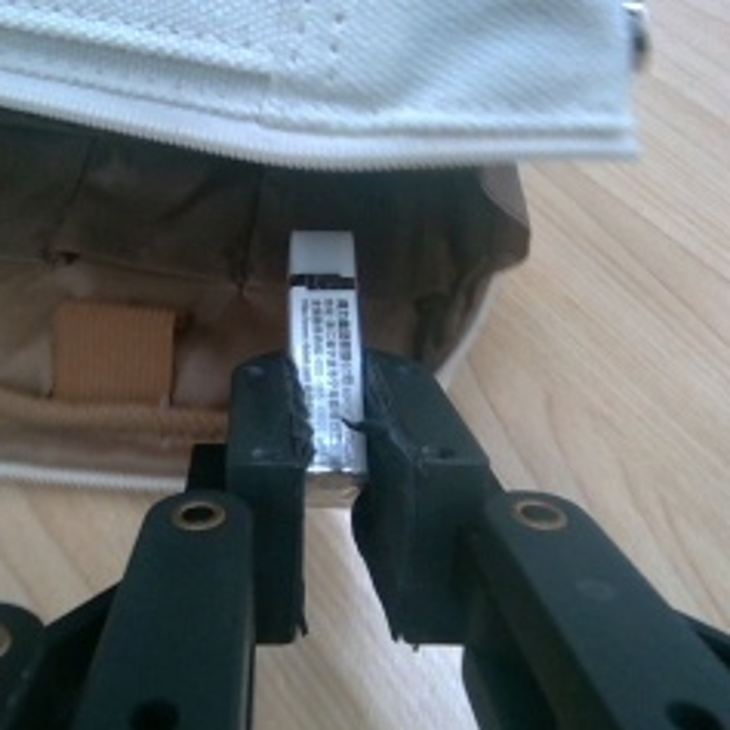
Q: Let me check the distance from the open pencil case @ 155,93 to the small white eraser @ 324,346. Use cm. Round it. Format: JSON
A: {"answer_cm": 4}
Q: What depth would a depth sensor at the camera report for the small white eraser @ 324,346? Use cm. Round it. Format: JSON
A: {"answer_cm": 10}
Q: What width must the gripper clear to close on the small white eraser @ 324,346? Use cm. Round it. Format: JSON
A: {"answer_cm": 1}
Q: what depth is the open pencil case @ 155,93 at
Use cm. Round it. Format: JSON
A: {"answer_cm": 9}
